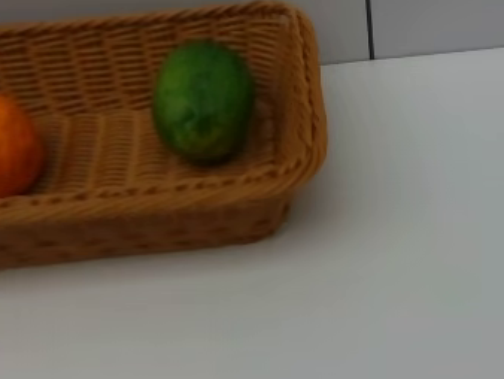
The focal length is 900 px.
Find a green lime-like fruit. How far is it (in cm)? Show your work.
Location: (202, 108)
Edge pixels: (184, 157), (222, 45)
Size in the image = sqrt((222 - 184)**2 + (157 - 45)**2) = 118 px
Real size ~ 6.6 cm
Depth = focal length * real size / size in the image = 900 * 6.6 / 118 = 50.3 cm
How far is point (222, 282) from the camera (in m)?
0.487
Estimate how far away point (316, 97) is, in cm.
49.7
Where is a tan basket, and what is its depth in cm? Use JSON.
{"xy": [112, 196], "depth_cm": 44.5}
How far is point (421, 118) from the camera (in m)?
0.574
